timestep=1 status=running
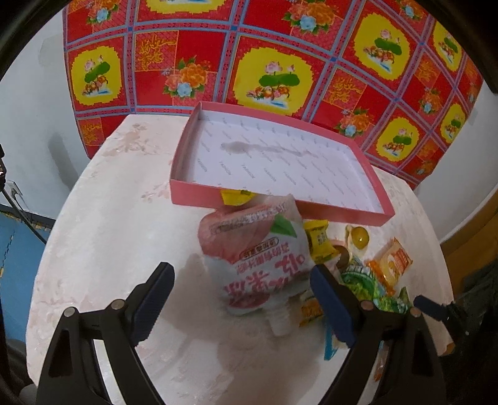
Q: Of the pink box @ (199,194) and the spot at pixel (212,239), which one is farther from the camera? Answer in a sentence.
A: Of the spot at pixel (212,239) and the pink box @ (199,194), the one sitting further away is the pink box @ (199,194).
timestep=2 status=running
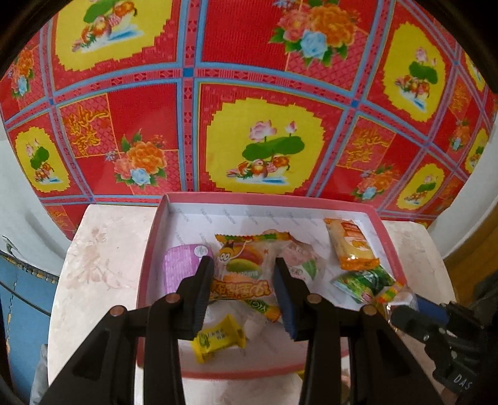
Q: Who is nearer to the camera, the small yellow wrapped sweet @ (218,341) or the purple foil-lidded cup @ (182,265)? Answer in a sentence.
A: Of the small yellow wrapped sweet @ (218,341) and the purple foil-lidded cup @ (182,265), the camera is closer to the small yellow wrapped sweet.
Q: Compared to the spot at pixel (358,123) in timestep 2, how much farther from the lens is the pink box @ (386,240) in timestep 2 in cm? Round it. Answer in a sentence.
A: Relative to the camera, the pink box @ (386,240) in timestep 2 is deeper than the spot at pixel (358,123) in timestep 2 by 5 cm.
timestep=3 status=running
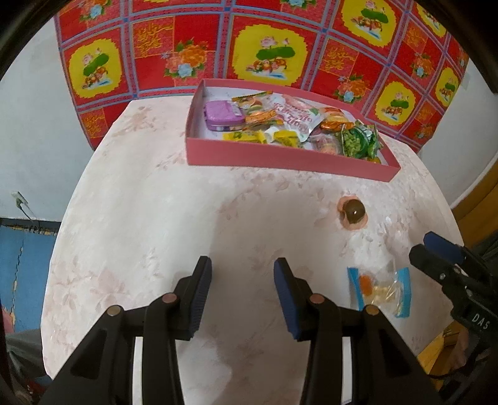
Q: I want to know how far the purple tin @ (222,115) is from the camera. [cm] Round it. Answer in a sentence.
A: The purple tin @ (222,115) appears at a camera distance of 20 cm.
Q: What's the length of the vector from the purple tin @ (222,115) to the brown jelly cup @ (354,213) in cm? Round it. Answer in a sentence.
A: The estimated distance from the brown jelly cup @ (354,213) to the purple tin @ (222,115) is 18 cm.
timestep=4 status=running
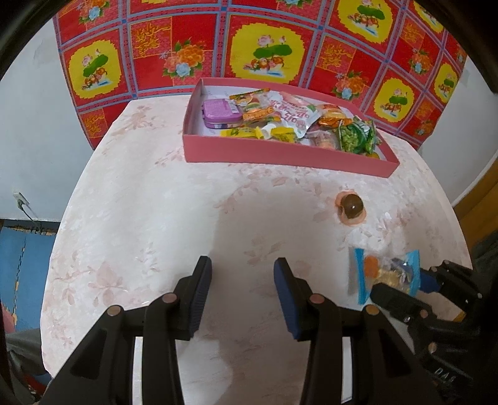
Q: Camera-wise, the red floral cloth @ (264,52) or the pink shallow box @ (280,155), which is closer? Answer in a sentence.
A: Measured from the camera, the closer of the red floral cloth @ (264,52) and the pink shallow box @ (280,155) is the pink shallow box.
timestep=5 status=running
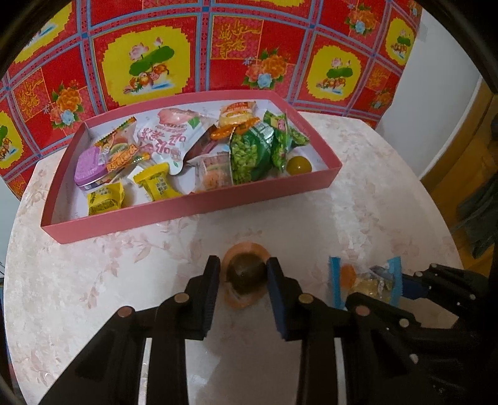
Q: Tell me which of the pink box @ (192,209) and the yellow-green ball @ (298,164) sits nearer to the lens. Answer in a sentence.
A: Of the pink box @ (192,209) and the yellow-green ball @ (298,164), the shallower in depth is the pink box.
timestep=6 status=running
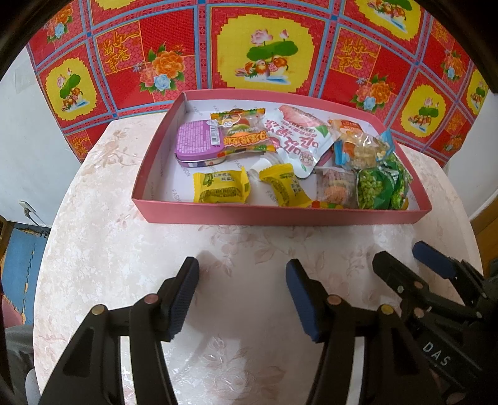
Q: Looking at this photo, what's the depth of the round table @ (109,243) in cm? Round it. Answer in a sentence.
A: The round table @ (109,243) lies at roughly 13 cm from the camera.
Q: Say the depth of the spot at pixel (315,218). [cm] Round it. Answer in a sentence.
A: The distance between the lens and the spot at pixel (315,218) is 13 cm.
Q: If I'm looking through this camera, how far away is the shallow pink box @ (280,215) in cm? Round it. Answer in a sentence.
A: The depth of the shallow pink box @ (280,215) is 13 cm.
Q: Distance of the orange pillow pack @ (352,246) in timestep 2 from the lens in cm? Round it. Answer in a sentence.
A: The distance from the camera to the orange pillow pack @ (352,246) in timestep 2 is 17 cm.
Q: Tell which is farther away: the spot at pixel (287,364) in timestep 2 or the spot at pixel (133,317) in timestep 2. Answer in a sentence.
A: When the spot at pixel (287,364) in timestep 2 and the spot at pixel (133,317) in timestep 2 are compared by camera distance, the farther is the spot at pixel (287,364) in timestep 2.
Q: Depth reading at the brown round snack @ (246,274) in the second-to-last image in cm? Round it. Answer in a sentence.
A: The range from the camera to the brown round snack @ (246,274) in the second-to-last image is 12 cm.
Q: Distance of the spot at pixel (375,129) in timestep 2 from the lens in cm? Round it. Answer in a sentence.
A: The camera sees the spot at pixel (375,129) in timestep 2 at a depth of 15 cm.
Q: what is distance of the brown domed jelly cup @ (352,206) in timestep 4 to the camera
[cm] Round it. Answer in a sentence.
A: From where the picture was taken, the brown domed jelly cup @ (352,206) in timestep 4 is about 16 cm away.
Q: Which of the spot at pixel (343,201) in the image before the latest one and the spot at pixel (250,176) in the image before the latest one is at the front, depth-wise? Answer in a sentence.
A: Of the spot at pixel (343,201) in the image before the latest one and the spot at pixel (250,176) in the image before the latest one, the shallower in depth is the spot at pixel (250,176) in the image before the latest one.
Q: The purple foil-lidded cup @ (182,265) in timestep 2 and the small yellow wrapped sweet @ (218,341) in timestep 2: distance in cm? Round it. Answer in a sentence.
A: The actual distance between the purple foil-lidded cup @ (182,265) in timestep 2 and the small yellow wrapped sweet @ (218,341) in timestep 2 is close to 7 cm.
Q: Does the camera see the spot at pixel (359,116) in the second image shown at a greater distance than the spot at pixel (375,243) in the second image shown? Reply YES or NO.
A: NO.
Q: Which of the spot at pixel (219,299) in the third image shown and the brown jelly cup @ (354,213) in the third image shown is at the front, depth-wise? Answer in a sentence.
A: Measured from the camera, the closer of the spot at pixel (219,299) in the third image shown and the brown jelly cup @ (354,213) in the third image shown is the spot at pixel (219,299) in the third image shown.
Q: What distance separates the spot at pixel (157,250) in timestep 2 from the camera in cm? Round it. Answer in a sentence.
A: The distance from the camera to the spot at pixel (157,250) in timestep 2 is 17 cm.
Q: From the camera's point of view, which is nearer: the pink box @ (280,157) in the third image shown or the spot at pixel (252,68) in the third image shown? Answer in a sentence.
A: Comparing the pink box @ (280,157) in the third image shown with the spot at pixel (252,68) in the third image shown, the nearer to the camera is the pink box @ (280,157) in the third image shown.
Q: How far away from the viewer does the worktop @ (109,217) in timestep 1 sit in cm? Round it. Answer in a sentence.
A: Looking through the camera, the worktop @ (109,217) in timestep 1 is about 15 cm away.
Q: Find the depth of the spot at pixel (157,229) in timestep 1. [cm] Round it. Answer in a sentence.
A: The distance from the camera to the spot at pixel (157,229) in timestep 1 comes out to 15 cm.
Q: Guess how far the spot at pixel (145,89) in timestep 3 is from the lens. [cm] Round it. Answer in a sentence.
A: By my estimate, the spot at pixel (145,89) in timestep 3 is 24 cm from the camera.
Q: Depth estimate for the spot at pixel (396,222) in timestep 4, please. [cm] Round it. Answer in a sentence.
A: The range from the camera to the spot at pixel (396,222) in timestep 4 is 18 cm.
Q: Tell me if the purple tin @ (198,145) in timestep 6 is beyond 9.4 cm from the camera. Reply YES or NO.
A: YES.
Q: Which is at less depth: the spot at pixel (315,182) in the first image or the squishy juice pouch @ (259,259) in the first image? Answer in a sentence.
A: Between the spot at pixel (315,182) in the first image and the squishy juice pouch @ (259,259) in the first image, the one closer to the camera is the squishy juice pouch @ (259,259) in the first image.
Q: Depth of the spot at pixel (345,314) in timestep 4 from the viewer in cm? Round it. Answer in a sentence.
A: The scene depth at the spot at pixel (345,314) in timestep 4 is 7 cm.
